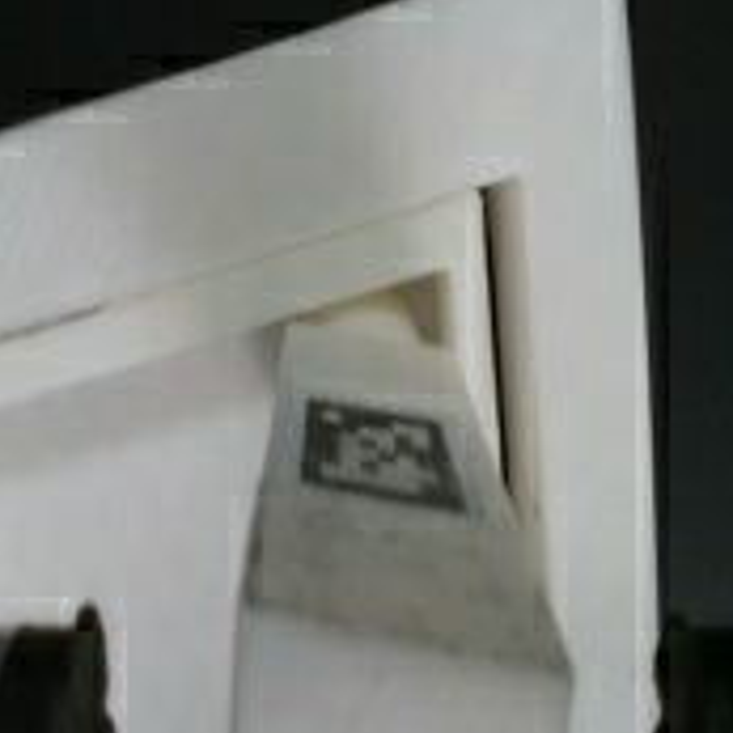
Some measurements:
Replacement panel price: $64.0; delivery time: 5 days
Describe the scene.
A white, flat structure with a recessed panel and raised edges fills most of the view against a dark background. A tapered white piece with a black-and-white square marker sits near the recess's corner. Dark gripper tips show at the lower left and right edges.
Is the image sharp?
No, it's blurry and low-resolution
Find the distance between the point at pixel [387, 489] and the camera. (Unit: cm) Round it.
8
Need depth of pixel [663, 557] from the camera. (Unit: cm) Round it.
16
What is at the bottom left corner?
A dark gripper fingertip
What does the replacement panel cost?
The replacement panel costs $64.0.
